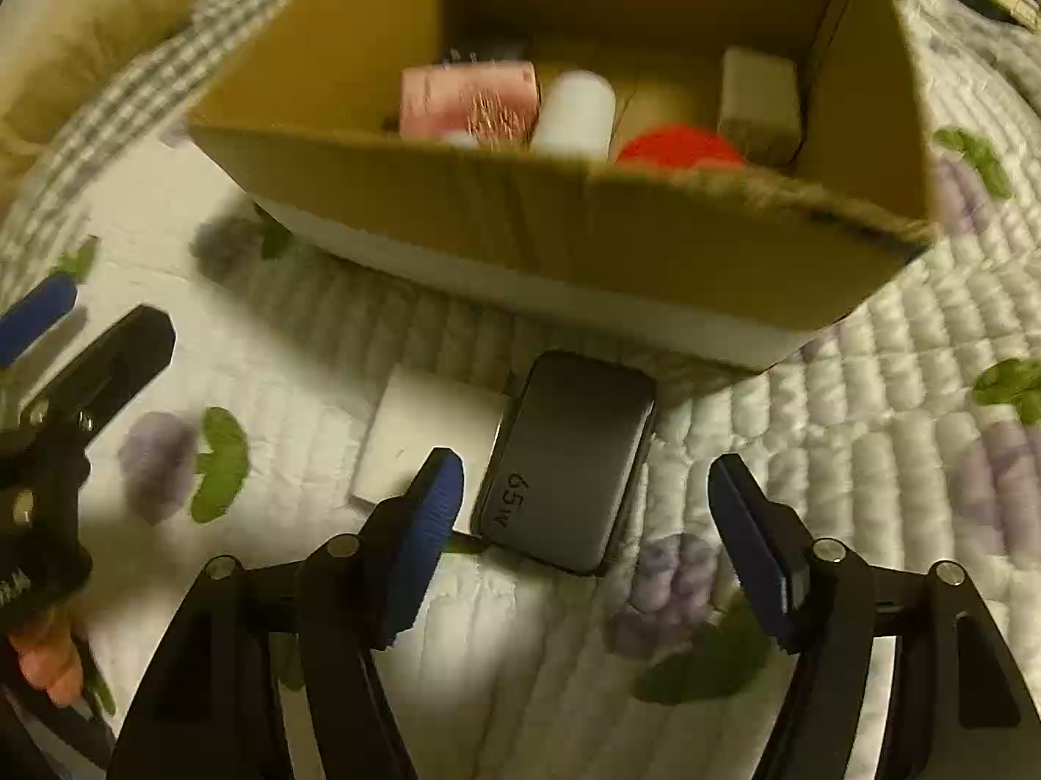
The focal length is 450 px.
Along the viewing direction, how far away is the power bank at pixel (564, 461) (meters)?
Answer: Approx. 0.135 meters.
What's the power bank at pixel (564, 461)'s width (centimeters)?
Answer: Approx. 4.3 centimeters.
